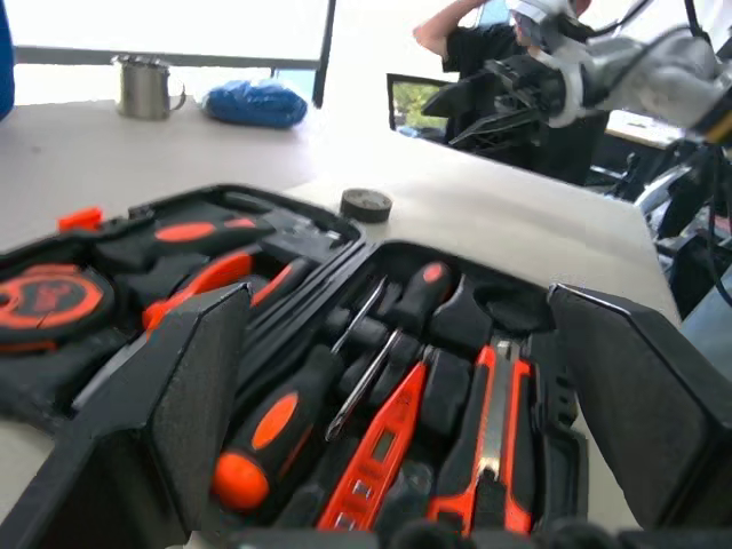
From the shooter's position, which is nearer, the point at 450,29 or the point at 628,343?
the point at 628,343

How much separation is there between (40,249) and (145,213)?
68 mm

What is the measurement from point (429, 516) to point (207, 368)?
4.68 inches

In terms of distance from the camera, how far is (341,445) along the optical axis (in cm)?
19.3

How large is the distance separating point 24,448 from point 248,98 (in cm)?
61.0

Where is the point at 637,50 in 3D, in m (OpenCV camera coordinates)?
(0.260, -0.216, 0.425)

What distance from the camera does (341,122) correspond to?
2.801 feet

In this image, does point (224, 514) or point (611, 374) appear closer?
point (611, 374)

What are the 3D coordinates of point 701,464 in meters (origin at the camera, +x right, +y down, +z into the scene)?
(0.046, 0.025, 0.060)

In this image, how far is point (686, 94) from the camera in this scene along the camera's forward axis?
412mm

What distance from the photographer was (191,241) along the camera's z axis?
0.288 m

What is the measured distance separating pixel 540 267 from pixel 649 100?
0.645ft

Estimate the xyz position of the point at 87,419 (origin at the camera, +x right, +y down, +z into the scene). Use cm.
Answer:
(-3.6, 1.9, 5.8)

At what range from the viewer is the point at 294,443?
179 millimetres

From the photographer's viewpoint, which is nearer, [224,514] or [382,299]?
[224,514]

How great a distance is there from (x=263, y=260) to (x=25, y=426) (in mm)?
155

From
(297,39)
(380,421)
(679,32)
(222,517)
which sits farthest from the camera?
(297,39)

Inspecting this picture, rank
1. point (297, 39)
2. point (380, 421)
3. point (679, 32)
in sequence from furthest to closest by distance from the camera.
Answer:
point (297, 39), point (679, 32), point (380, 421)

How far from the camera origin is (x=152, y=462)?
0.060m

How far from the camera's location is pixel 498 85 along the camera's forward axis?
0.457m

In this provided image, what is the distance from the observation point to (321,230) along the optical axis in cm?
35.3

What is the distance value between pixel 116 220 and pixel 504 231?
370 mm

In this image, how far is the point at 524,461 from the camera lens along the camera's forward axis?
0.613ft
